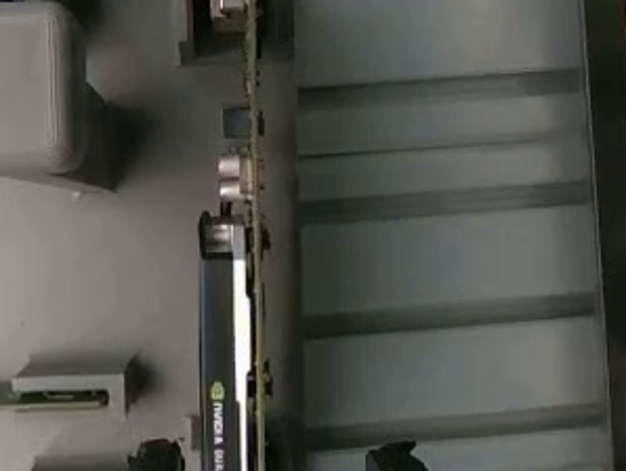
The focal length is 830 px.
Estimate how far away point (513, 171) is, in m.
0.290
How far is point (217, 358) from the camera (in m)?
0.208
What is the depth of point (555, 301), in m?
0.290
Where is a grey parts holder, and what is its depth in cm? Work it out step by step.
Position in the image: (5, 104)
Opposite edges: (12, 5), (12, 177)
Span in the image = 177 - 5 = 172 px
Physical span ≈ 3.0 cm
Distance = focal length × physical span / span in the image = 830 × 3.0 / 172 = 14.5 cm
